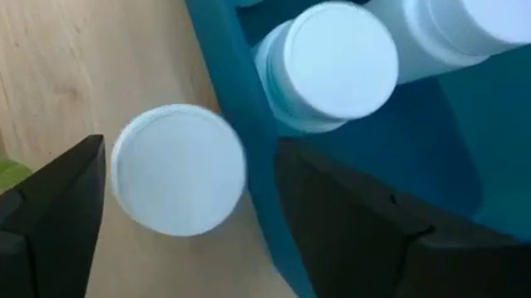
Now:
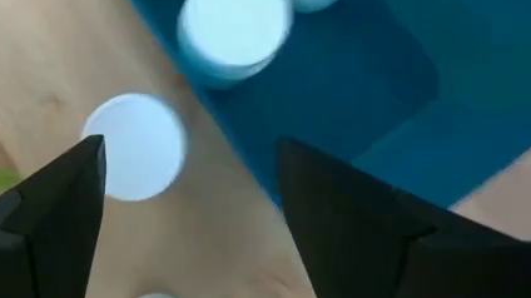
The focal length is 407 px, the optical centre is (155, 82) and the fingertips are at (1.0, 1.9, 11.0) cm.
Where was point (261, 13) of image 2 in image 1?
[370, 67]
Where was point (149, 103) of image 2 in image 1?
[215, 122]
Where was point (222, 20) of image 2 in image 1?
[324, 61]
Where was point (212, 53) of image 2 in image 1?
[300, 94]
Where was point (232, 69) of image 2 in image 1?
[313, 117]
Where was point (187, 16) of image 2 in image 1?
[284, 47]
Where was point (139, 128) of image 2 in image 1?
[197, 148]
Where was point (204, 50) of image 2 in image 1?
[292, 89]
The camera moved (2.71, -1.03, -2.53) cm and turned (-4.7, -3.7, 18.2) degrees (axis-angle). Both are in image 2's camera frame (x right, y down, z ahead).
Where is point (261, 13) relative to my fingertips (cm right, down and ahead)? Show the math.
In image 1: (370, 67)
Lens distortion: small
Corrected for the turn = (370, 67) rotated by (4.7, 3.7, -18.2) degrees = (386, -42)
Shift in x = 386 − 261 = 125 px
Pixels from centre = 386 − 155 = 231 px
Depth = (focal length × move right − pixels from centre × move ahead) ÷ shift = (407 × 2.71 − 231 × (-2.53)) ÷ 125 = (1102.97 − (-584.43)) ÷ 125 = 1687.4 ÷ 125 = 13.5 cm
Right of the camera = (x − centre x) × depth ÷ focal length = (261 − 155) × 13.5 ÷ 407 = 3.5 cm
Down from the camera = (y − centre y) × depth ÷ focal length = (13 − 82) × 13.5 ÷ 407 = -2.3 cm
From the fingertips = (right, down, depth) − fingertips = (3.5, -2.3, 13.5) − (1.0, 1.9, 11.0) = (2.5, -4.2, 2.5) cm
Between the fingers? no
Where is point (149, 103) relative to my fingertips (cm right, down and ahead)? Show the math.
In image 1: (215, 122)
Lens distortion: small
Corrected for the turn = (215, 122) rotated by (4.7, 3.7, -18.2) degrees = (246, 64)
Shift in x = 246 − 149 = 97 px
Pixels from centre = 246 − 155 = 91 px
Depth = (focal length × move right − pixels from centre × move ahead) ÷ shift = (407 × 2.71 − 91 × (-2.53)) ÷ 97 = (1102.97 − (-230.23)) ÷ 97 = 1333.2 ÷ 97 = 13.7 cm
Right of the camera = (x − centre x) × depth ÷ focal length = (149 − 155) × 13.7 ÷ 407 = -0.2 cm
Down from the camera = (y − centre y) × depth ÷ focal length = (103 − 82) × 13.7 ÷ 407 = 0.7 cm
From the fingertips = (right, down, depth) − fingertips = (-0.2, 0.7, 13.7) − (1.0, 1.9, 11.0) = (-1.2, -1.2, 2.7) cm
Between the fingers? no
